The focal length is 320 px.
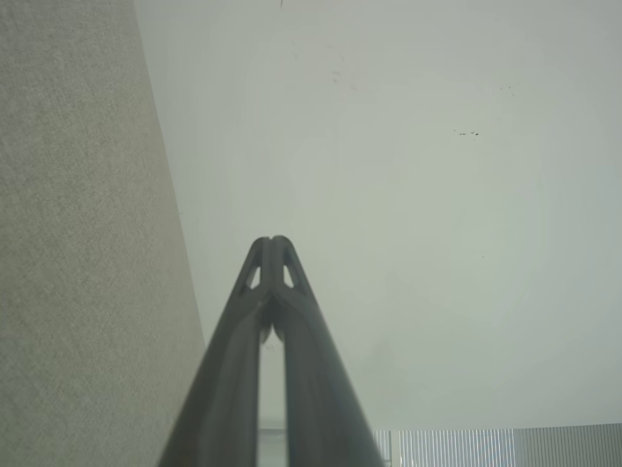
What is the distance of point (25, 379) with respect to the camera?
0.519 ft

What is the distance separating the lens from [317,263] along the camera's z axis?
748 millimetres

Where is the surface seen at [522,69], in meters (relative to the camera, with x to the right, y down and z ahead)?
(0.349, -0.272, 0.536)

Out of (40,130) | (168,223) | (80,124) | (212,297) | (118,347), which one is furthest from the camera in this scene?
(212,297)

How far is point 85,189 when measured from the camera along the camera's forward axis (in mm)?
204

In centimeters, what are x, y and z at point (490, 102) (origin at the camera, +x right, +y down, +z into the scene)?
(31.0, -22.7, 56.5)

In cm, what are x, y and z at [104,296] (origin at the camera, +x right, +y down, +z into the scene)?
(-15.7, 4.8, 22.9)

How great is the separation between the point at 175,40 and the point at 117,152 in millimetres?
319

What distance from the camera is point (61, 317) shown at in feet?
0.601

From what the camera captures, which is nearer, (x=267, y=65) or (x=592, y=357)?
(x=267, y=65)

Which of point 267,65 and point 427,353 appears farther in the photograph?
point 427,353

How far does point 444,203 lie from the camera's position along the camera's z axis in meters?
0.678

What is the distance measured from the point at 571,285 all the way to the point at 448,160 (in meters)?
0.530

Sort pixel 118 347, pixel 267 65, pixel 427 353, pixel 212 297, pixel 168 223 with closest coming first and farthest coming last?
pixel 118 347 < pixel 168 223 < pixel 267 65 < pixel 212 297 < pixel 427 353

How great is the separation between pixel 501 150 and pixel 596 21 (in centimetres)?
23.2

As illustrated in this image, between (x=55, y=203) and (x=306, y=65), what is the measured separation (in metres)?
0.438

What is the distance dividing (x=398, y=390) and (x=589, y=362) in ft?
1.774

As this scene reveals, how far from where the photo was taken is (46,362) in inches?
6.82

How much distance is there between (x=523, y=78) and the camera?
0.546 meters

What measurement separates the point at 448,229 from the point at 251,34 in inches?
21.49

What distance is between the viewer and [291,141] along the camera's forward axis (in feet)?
1.885

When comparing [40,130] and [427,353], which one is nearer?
[40,130]

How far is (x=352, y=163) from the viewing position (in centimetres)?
61.1
